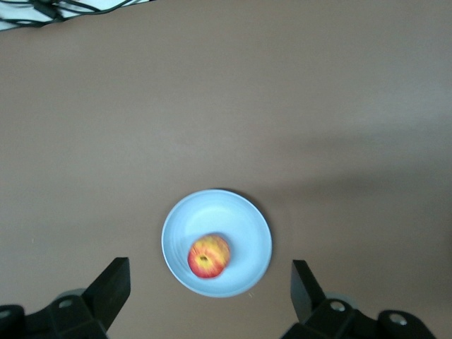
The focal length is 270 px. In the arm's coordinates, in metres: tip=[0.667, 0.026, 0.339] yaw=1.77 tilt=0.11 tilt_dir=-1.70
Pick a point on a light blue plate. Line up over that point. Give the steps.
Light blue plate: pixel (220, 212)
Spot straight below the gripper: (240, 198)
Gap right in the image ≈ -0.039 m
Gap up in the image ≈ -0.029 m
Image right, in the arm's axes = (cos(yaw), sin(yaw)) = (cos(1.77), sin(1.77)) = (-0.198, 0.980)
Image up, in the arm's axes = (-sin(yaw), cos(yaw)) = (-0.980, -0.198)
Move = gap right * image right + gap up * image up = -0.039 * (-0.198, 0.980) + (-0.029) * (-0.980, -0.198) = (0.036, -0.032) m
New position = tip + move = (0.667, 0.026) + (0.036, -0.032) = (0.703, -0.006) m
Distance to move = sqrt(0.036^2 + (-0.032)^2) = 0.048 m
Lined up to begin with (within 0.02 m)? 0.048 >= 0.02, so no
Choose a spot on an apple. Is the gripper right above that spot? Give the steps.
Apple: pixel (209, 254)
Spot straight below the gripper: (240, 198)
Gap right in the image ≈ -0.053 m
Gap up in the image ≈ -0.088 m
Image right, in the arm's axes = (cos(yaw), sin(yaw)) = (cos(1.77), sin(1.77)) = (-0.198, 0.980)
Image up, in the arm's axes = (-sin(yaw), cos(yaw)) = (-0.980, -0.198)
Move = gap right * image right + gap up * image up = -0.053 * (-0.198, 0.980) + (-0.088) * (-0.980, -0.198) = (0.097, -0.035) m
New position = tip + move = (0.667, 0.026) + (0.097, -0.035) = (0.764, -0.009) m
Distance to move = sqrt(0.097^2 + (-0.035)^2) = 0.103 m
Lined up (within 0.02 m)? 0.103 >= 0.02, so no
